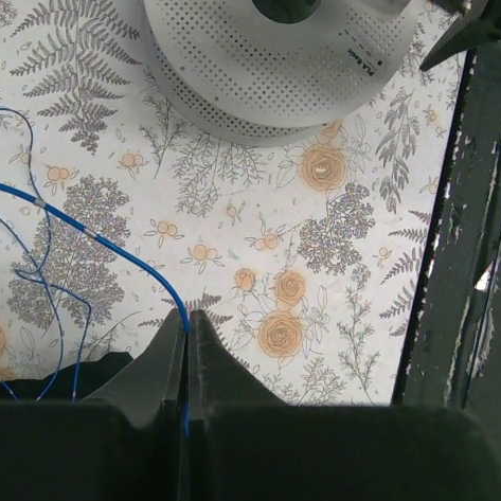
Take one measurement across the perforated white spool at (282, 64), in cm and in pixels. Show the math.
Actual size ≈ 16.5 cm
Opposite edges: (171, 64), (399, 64)
Size in the image = 399 − 171 = 228 px
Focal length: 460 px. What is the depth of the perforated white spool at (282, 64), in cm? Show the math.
Distance from the camera = focal length × actual size ÷ size in the image = 460 × 16.5 ÷ 228 = 33.3 cm
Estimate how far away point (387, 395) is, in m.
0.404
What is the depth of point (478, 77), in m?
0.405
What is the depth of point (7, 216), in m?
0.358
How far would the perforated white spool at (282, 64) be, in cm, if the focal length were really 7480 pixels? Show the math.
Distance from the camera = focal length × actual size ÷ size in the image = 7480 × 16.5 ÷ 228 = 541.3 cm
